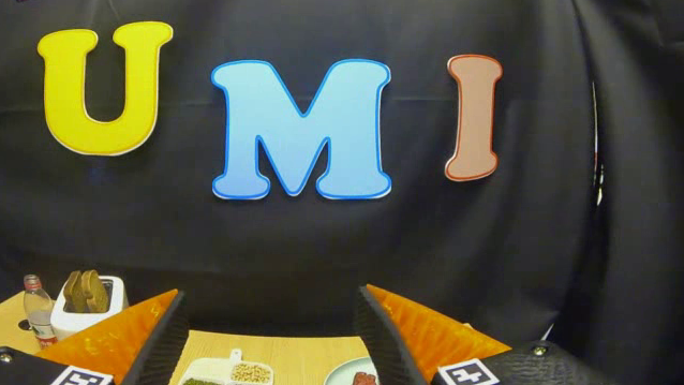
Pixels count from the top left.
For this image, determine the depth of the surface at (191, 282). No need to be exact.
roughly 26 inches
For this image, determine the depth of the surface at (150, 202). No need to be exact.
roughly 24 inches
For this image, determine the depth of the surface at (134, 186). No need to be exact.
roughly 24 inches
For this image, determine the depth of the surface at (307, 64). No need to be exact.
roughly 25 inches
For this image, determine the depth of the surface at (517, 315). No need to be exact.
roughly 30 inches
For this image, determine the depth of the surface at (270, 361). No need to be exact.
roughly 24 inches
